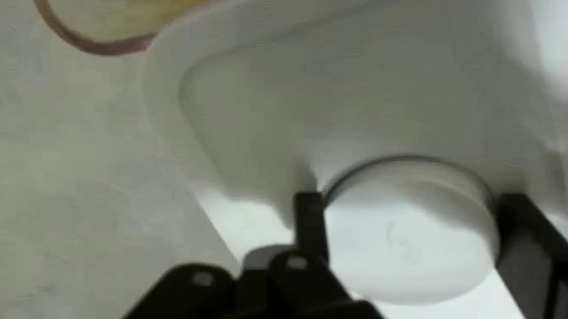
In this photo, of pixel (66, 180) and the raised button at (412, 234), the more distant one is pixel (66, 180).
